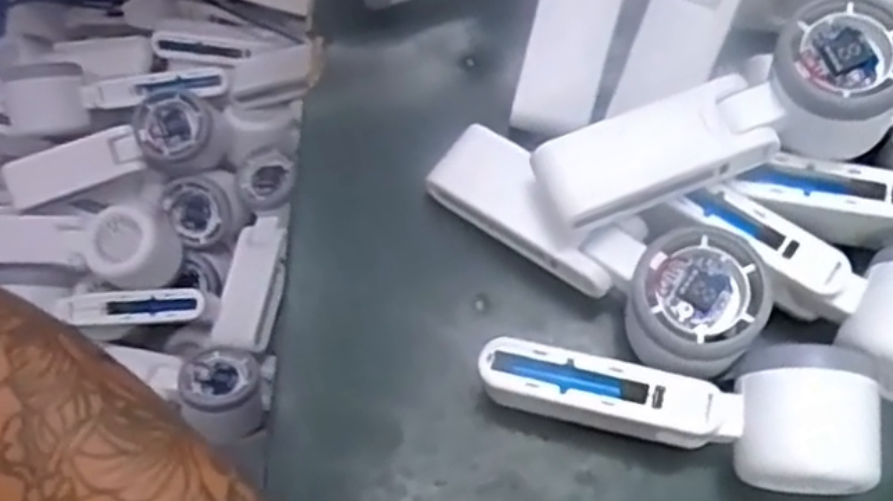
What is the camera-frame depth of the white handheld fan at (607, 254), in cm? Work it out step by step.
Opposite edges: (468, 126), (750, 345)
True size parallel to the image plane ~ 16.2 cm
Size in pixels = sqrt((750 - 468)**2 + (345 - 126)**2) = 357 px
Focal length ~ 920 px
Depth = focal length * true size / size in pixels = 920 * 16.2 / 357 = 41.7 cm
